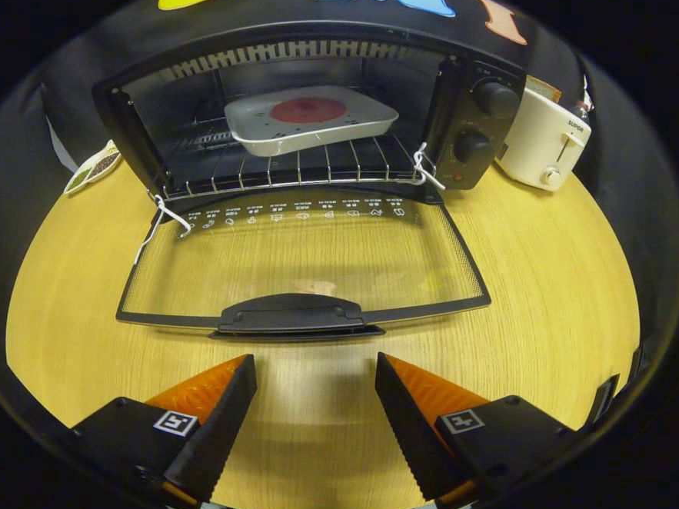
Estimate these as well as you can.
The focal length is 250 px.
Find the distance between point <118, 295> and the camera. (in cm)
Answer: 16.1 cm, roughly.
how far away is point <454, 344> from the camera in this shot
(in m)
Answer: Estimated at 0.162 m.
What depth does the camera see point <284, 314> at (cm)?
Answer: I'd say 13.7 cm.
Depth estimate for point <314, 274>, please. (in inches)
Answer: Depth: 7.4 in.
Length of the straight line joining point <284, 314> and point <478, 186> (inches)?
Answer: Roughly 11.2 in.
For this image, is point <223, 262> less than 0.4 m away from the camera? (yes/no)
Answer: yes
